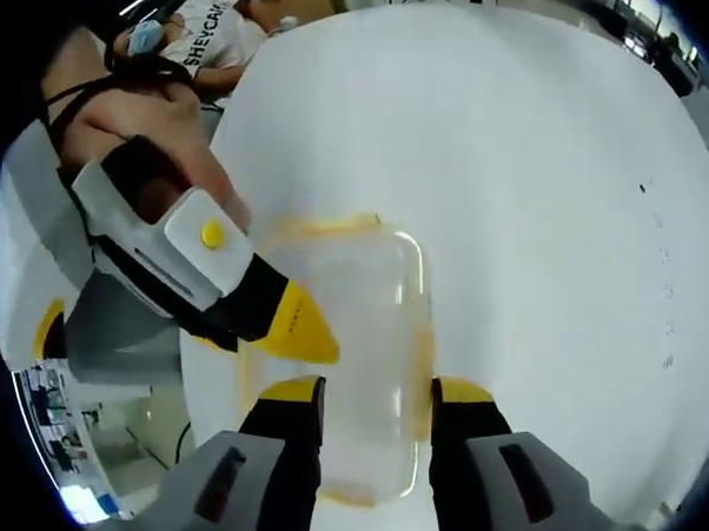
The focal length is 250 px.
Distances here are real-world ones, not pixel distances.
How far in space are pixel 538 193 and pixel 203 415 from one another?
450mm

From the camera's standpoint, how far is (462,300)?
182 millimetres

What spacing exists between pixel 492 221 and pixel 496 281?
0.051 meters

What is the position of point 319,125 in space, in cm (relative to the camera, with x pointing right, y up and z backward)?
(-4.2, 16.3, -25.7)

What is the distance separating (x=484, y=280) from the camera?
180 millimetres

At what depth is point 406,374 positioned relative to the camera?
0.184 metres

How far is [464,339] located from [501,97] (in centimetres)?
26.9

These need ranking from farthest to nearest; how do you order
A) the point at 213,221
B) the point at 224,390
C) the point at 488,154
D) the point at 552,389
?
the point at 224,390
the point at 488,154
the point at 552,389
the point at 213,221

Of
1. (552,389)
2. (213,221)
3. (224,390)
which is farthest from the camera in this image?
(224,390)

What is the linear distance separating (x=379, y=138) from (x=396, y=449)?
0.296 meters

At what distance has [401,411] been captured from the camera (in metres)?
0.179

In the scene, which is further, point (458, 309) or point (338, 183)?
point (338, 183)

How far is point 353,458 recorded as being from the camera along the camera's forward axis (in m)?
0.180

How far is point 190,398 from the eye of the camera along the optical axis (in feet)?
0.800

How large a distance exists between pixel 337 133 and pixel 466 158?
13.9 centimetres

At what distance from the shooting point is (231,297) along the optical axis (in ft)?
0.230

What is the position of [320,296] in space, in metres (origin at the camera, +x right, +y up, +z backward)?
(-0.029, -0.027, -0.216)

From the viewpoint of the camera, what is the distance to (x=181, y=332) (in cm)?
26.3

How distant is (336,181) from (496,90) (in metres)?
0.226

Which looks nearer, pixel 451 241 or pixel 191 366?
pixel 451 241

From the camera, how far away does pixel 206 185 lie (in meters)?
0.069

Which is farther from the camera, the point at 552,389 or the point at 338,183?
the point at 338,183

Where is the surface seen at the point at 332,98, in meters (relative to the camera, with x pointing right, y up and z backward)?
(-0.030, 0.211, -0.263)
